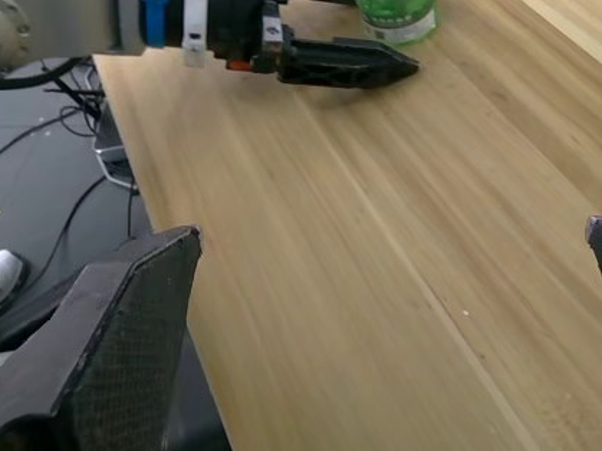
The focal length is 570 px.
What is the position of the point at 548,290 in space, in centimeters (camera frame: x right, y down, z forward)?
(9.7, 2.6, 21.5)

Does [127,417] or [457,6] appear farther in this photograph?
[457,6]

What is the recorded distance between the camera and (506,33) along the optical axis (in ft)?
0.930

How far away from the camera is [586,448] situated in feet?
0.615

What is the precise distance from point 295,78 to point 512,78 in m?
0.110

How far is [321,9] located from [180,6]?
0.102m

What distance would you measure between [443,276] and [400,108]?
0.094m

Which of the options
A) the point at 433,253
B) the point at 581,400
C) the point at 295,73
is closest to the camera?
the point at 581,400

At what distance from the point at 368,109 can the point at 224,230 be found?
94mm

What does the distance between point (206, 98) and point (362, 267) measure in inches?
5.63

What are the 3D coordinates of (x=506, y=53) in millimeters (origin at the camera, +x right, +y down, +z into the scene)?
(107, -89, 277)

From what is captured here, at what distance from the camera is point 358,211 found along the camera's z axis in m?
0.254

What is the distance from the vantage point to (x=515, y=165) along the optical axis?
244 millimetres

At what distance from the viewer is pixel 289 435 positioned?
0.217 metres

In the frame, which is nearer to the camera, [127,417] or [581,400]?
[127,417]

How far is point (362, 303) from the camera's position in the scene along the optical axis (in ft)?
0.766

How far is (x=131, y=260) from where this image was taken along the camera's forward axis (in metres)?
0.081

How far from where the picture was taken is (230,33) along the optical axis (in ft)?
0.874

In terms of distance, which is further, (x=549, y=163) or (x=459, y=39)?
(x=459, y=39)

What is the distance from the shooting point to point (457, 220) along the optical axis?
0.785 feet

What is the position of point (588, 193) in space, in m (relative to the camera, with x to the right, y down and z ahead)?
(0.123, -0.013, 0.229)

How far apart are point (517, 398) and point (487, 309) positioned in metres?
0.035

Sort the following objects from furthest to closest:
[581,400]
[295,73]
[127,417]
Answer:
[295,73] > [581,400] > [127,417]
